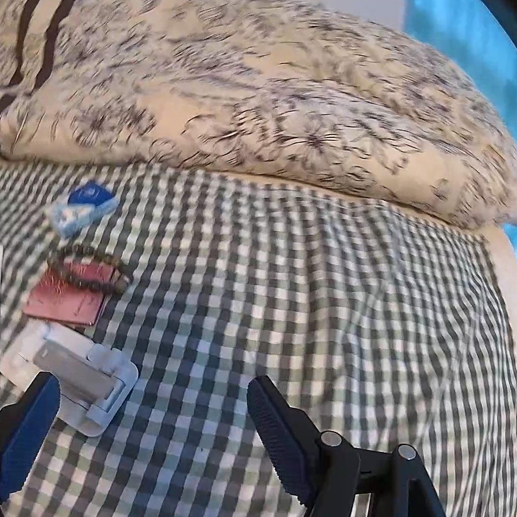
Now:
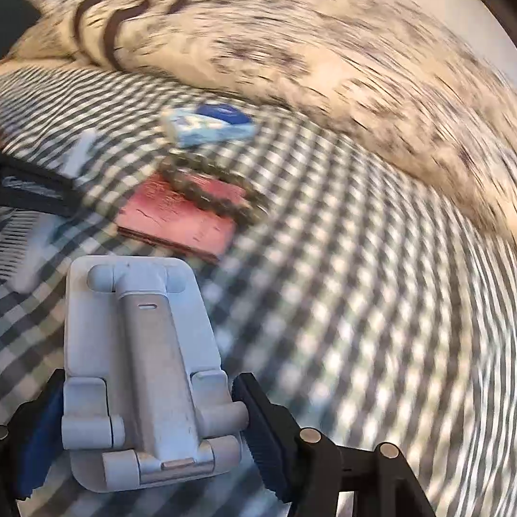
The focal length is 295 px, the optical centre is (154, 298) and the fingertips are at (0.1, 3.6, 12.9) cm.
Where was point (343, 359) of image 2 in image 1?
[205, 367]
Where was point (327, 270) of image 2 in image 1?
[184, 309]
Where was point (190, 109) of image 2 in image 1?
[66, 199]
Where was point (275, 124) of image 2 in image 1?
[134, 186]
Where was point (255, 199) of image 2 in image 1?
[120, 270]
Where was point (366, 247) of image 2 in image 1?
[216, 275]
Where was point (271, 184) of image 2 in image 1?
[134, 246]
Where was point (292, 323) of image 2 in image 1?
[161, 355]
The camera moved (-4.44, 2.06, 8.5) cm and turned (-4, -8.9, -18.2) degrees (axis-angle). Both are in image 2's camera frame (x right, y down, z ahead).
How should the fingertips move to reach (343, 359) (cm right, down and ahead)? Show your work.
Same point in image 1: (205, 367)
Lens distortion: too large to triangulate
Depth by eye ≈ 13.0 cm
Right of the camera ≈ 10.0 cm
Down from the camera ≈ 3.3 cm
Offset = (right, down, depth) - fingertips = (10.0, 3.3, 13.0) - (0.1, 3.6, 12.9) = (9.9, -0.3, 0.1) cm
Between the fingers? no
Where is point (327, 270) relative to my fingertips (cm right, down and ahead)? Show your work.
Same point in image 1: (184, 309)
Lens distortion: too large to triangulate
Depth by eye ≈ 15.6 cm
Right of the camera ≈ 10.5 cm
Down from the camera ≈ -1.6 cm
Offset = (right, down, depth) - fingertips = (10.5, -1.6, 15.6) - (0.1, 3.6, 12.9) = (10.4, -5.2, 2.7) cm
Between the fingers? no
